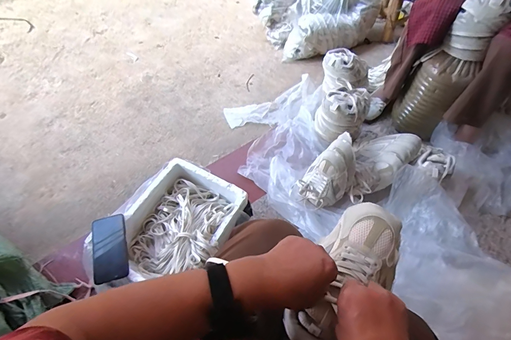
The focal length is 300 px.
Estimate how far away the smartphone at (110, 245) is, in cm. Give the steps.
Edges: (107, 216), (111, 281)
Actual span across the line of sight ≈ 17.4 cm
Span in the image = √((111 - 107)² + (281 - 216)²) = 65 px
Distance = focal length × actual span / span in the image = 300 × 17.4 / 65 = 80.3 cm
